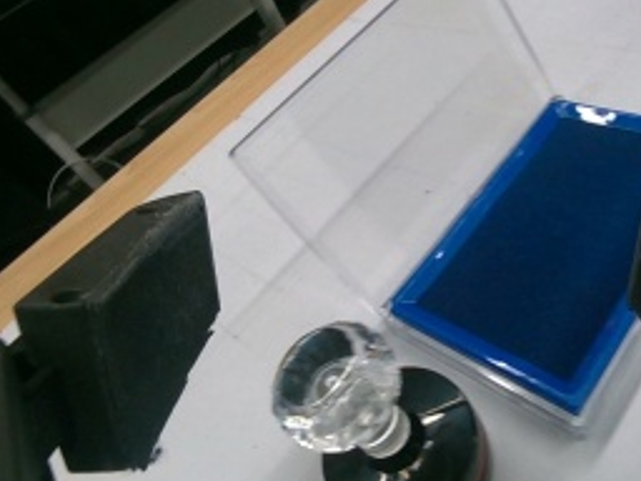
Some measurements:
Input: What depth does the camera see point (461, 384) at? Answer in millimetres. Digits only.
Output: 195
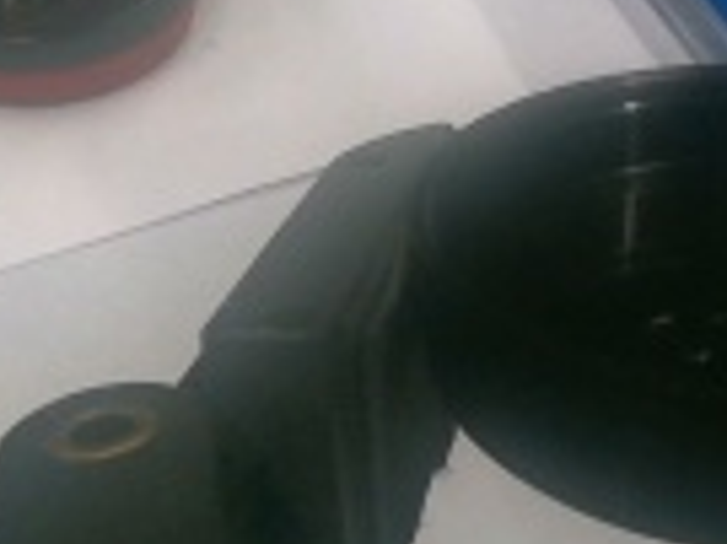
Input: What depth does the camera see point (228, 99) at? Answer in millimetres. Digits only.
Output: 214
